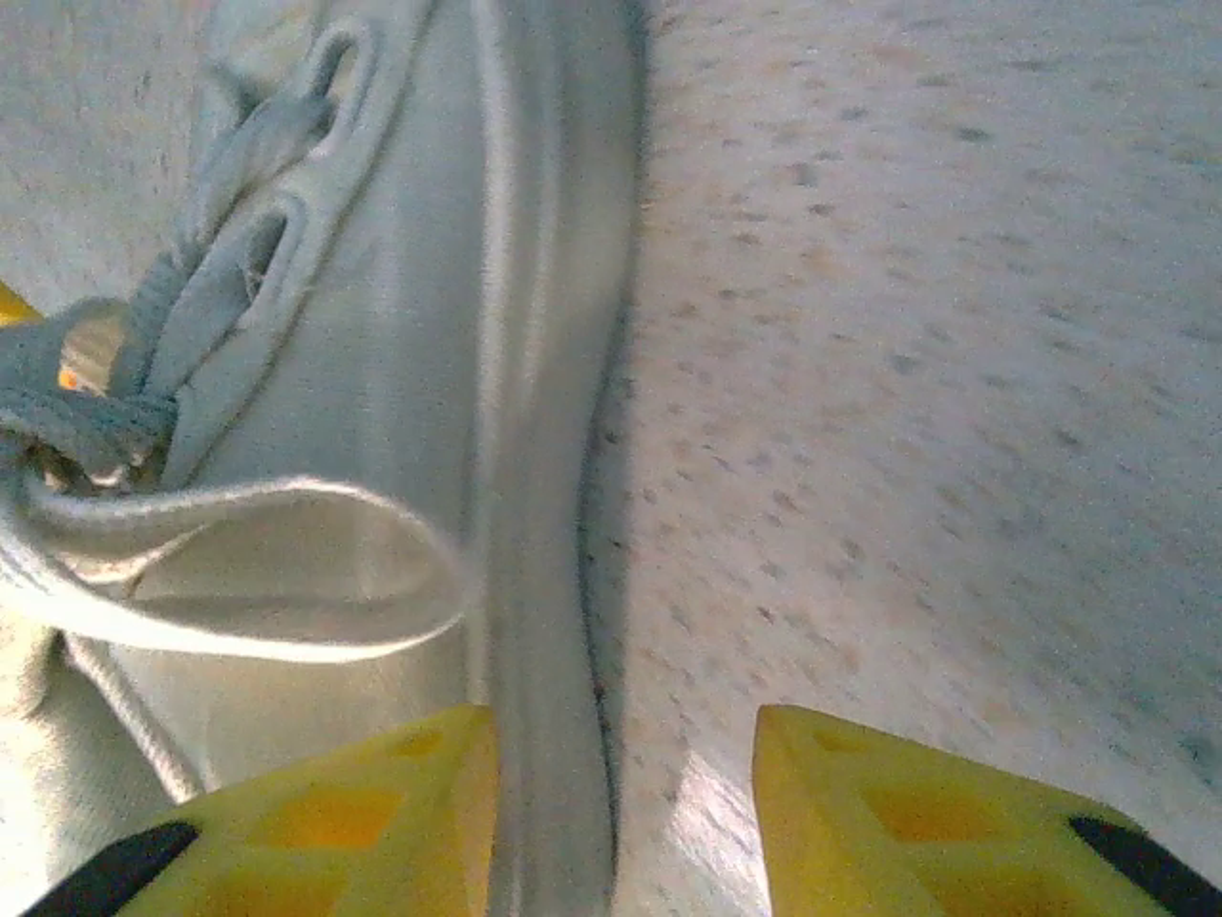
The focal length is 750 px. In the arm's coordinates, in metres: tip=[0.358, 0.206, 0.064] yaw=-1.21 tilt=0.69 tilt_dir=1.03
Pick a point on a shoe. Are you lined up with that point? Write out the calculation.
Shoe: pixel (291, 516)
Going straight down, the gripper lands at: (752, 665)
Gap right in the image ≈ -0.043 m
Gap up in the image ≈ 0.029 m
Image right, in the arm's axes = (cos(yaw), sin(yaw)) = (cos(-1.21), sin(-1.21)) = (0.353, -0.936)
Image up, in the arm's axes = (-sin(yaw), cos(yaw)) = (0.936, 0.353)
Move = gap right × image right + gap up × image up = -0.043 × (0.353, -0.936) + 0.029 × (0.936, 0.353) = (0.012, 0.050) m
New position = tip + move = (0.358, 0.206) + (0.012, 0.050) = (0.370, 0.256) m
Length of the move = √(0.012² + 0.050²) = 0.051 m
Lined up (within 0.02 m)? 0.051 ≥ 0.02, so no
